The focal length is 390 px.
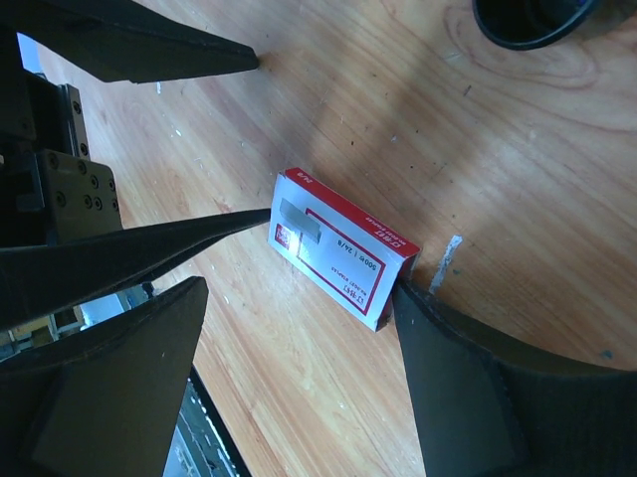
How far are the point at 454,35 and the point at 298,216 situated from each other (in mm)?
89

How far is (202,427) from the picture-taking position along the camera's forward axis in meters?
0.411

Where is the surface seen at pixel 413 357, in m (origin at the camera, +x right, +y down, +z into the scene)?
(0.031, 0.039, 0.123)

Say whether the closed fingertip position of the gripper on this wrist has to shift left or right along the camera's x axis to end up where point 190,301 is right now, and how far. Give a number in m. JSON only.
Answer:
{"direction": "left", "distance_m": 0.036}

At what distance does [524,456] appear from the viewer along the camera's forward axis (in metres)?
0.064

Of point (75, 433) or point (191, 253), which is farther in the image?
point (191, 253)

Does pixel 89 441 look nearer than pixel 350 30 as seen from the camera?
Yes

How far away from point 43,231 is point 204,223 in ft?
0.196

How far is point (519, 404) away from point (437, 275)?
0.261ft

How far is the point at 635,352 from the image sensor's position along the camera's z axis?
0.320 ft

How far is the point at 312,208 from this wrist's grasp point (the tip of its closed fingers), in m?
0.033

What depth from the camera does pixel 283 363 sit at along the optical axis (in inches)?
9.49

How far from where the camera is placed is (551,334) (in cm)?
11.2

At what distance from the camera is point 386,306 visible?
14.9cm

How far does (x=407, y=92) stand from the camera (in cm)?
13.0

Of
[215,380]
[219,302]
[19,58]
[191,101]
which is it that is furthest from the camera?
[215,380]

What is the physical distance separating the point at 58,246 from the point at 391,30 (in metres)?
0.128

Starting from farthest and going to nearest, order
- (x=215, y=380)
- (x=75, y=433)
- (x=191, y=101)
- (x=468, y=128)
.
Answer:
(x=215, y=380) → (x=191, y=101) → (x=468, y=128) → (x=75, y=433)

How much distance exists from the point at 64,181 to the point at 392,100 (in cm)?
13.0

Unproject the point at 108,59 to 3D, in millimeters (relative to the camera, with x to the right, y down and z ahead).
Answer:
(-88, -75, 163)

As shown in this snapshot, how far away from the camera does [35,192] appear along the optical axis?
0.143m

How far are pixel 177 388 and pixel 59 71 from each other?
1.950ft

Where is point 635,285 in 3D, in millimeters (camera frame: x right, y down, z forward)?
(79, 12, 94)

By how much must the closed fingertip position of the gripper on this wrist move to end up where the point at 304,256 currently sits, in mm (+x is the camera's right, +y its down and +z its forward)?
(1, -10, 23)

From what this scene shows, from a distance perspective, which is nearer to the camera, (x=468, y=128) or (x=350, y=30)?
(x=468, y=128)

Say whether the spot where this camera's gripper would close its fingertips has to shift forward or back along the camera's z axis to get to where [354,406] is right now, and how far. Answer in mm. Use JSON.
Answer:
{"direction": "forward", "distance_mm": 46}

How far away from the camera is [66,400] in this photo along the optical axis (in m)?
0.066
